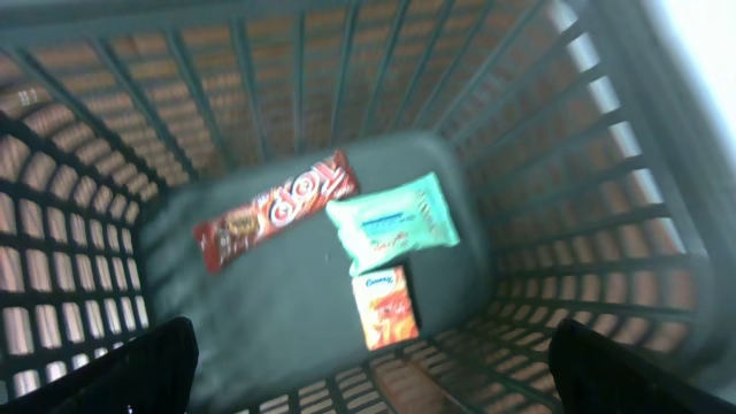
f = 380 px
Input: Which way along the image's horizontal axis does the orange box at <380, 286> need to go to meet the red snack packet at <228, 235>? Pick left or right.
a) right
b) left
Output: b
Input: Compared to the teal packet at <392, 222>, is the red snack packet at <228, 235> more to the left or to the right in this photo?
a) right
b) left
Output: b
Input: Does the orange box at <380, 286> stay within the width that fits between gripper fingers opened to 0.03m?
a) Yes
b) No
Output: b
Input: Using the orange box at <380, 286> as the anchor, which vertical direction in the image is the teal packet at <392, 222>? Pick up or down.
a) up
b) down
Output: a
